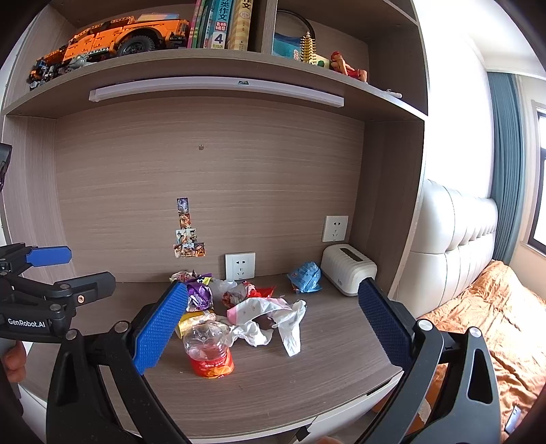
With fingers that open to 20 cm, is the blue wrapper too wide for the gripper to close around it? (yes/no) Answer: no
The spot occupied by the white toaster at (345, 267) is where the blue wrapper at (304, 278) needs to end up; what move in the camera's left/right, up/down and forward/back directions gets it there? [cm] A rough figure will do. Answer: 12 right, 2 up, 1 forward
